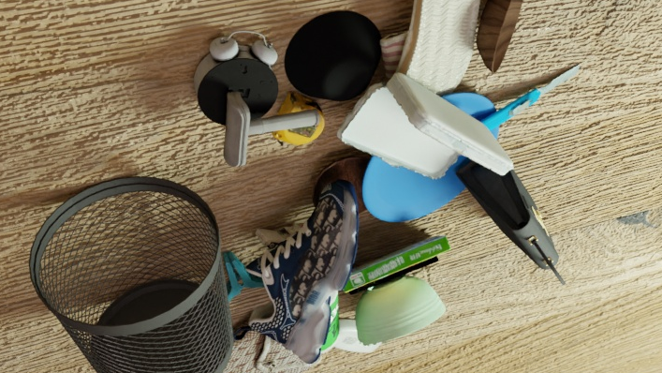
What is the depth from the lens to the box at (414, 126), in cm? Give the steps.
Edges: (359, 101), (506, 174)
Real size across the line of sight: about 20.5 cm
Apparent size = sqrt((506 - 359)^2 + (174 - 101)^2) = 164 px
Focal length: about 860 px
Depth = focal length * real size / apparent size = 860 * 20.5 / 164 = 107.5 cm
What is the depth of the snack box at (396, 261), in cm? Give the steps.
Edges: (343, 286), (450, 245)
Real size across the line of sight: about 17.2 cm
Apparent size = sqrt((450 - 343)^2 + (286 - 245)^2) = 115 px
Depth = focal length * real size / apparent size = 860 * 17.2 / 115 = 128.6 cm
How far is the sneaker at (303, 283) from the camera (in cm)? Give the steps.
Edges: (346, 181), (289, 350)
Real size across the line of sight: about 24.5 cm
Apparent size = sqrt((346 - 289)^2 + (350 - 181)^2) = 178 px
Depth = focal length * real size / apparent size = 860 * 24.5 / 178 = 118.4 cm
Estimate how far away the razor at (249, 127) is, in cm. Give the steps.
Edges: (226, 119), (322, 119)
Real size across the line of sight: about 11.4 cm
Apparent size = 322 - 226 = 96 px
Depth = focal length * real size / apparent size = 860 * 11.4 / 96 = 102.1 cm
